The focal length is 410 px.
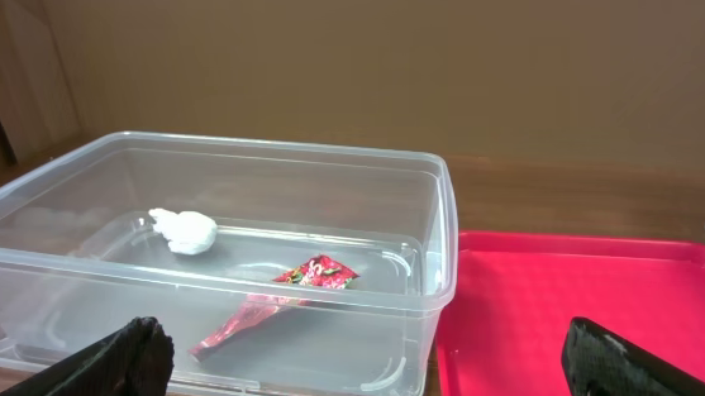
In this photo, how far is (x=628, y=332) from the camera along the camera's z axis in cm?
31.3

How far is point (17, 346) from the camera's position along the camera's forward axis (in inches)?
12.14

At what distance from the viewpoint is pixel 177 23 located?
553 mm

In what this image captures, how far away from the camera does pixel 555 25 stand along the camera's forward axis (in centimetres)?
50.0

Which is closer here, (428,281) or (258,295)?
(258,295)

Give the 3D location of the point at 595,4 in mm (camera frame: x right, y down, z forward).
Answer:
(297, -236, 483)

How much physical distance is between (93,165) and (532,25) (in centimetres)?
50.9

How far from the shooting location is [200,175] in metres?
0.413

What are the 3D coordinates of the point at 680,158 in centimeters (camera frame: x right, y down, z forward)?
(46.8, -5.6, 56.2)

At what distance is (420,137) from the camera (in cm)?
59.3

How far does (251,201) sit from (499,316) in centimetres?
25.8

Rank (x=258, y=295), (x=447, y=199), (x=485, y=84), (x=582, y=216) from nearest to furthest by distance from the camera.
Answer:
(x=258, y=295)
(x=447, y=199)
(x=582, y=216)
(x=485, y=84)

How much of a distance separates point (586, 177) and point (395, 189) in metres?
0.328

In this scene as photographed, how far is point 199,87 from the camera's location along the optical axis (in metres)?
0.596

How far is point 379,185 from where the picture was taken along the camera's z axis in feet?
1.235

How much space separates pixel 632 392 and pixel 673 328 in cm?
33.1

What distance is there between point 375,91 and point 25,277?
1.425 ft

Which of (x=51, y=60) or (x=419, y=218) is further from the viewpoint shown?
(x=51, y=60)

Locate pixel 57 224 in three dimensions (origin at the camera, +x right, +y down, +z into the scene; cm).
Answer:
(-23.5, 2.1, 33.5)

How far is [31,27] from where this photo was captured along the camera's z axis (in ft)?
1.851

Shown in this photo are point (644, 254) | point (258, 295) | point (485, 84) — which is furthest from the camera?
point (485, 84)

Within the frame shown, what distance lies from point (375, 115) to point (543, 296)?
33.9 cm

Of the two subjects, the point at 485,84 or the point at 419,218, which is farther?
the point at 485,84
